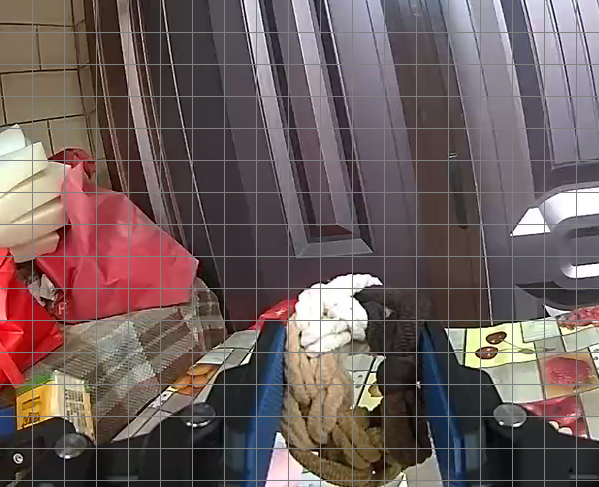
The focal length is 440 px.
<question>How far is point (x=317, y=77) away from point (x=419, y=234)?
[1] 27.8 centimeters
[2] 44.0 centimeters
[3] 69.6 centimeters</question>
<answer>2</answer>
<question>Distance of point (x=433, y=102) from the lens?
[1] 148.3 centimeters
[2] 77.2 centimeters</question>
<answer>2</answer>
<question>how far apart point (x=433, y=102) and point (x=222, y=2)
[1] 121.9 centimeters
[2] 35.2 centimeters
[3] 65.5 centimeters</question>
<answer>3</answer>
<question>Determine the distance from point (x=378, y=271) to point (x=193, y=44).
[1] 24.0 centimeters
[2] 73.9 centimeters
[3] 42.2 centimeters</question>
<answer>2</answer>
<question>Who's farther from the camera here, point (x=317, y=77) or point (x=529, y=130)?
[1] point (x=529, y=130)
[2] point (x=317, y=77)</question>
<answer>2</answer>
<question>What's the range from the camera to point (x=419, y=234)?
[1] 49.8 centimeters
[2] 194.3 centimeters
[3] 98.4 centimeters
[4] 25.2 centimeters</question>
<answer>3</answer>
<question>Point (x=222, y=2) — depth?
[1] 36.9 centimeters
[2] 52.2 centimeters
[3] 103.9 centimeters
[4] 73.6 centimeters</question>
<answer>3</answer>
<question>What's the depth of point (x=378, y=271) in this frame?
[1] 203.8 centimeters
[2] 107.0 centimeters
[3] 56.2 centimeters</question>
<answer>2</answer>
